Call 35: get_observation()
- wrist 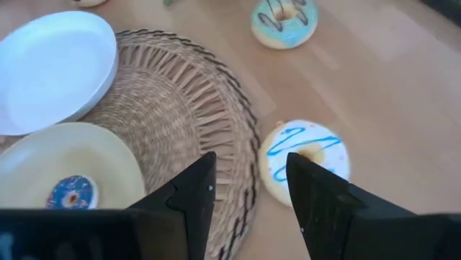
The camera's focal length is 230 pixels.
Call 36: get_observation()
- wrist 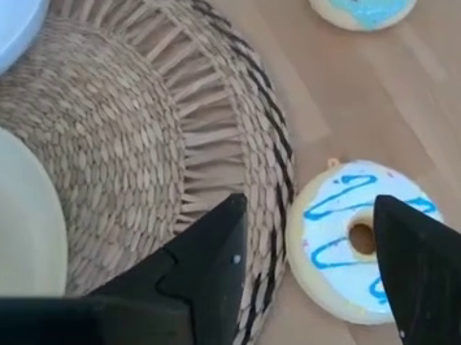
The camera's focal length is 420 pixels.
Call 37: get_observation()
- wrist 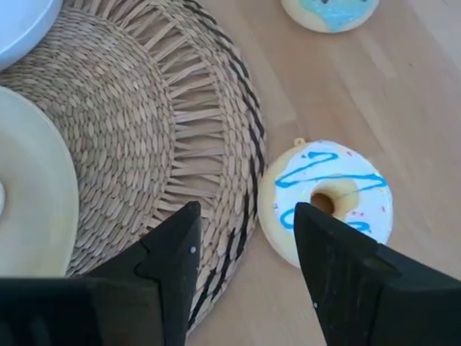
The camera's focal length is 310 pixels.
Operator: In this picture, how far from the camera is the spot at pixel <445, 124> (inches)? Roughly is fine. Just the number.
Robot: 10
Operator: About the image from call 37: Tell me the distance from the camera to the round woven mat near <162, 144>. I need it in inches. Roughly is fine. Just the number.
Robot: 9
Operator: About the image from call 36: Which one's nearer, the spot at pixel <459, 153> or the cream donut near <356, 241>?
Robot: cream donut near <356, 241>
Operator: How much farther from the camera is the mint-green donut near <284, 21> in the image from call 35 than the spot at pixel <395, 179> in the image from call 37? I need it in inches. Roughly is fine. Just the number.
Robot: 2
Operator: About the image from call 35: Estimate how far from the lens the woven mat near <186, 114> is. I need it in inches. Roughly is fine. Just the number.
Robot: 11
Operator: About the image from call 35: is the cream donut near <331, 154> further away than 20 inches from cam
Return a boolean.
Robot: False
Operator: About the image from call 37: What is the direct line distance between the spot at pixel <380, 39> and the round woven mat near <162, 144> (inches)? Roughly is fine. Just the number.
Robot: 8
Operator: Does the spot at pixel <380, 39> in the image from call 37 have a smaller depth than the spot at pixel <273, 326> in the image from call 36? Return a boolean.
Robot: False
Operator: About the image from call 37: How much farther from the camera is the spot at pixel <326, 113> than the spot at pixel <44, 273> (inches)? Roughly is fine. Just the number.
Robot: 2
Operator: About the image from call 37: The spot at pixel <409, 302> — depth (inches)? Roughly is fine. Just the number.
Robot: 2
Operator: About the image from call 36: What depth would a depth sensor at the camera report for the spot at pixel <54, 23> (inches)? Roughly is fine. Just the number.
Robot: 12
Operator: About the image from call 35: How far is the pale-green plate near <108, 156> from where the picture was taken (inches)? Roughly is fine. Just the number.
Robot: 10
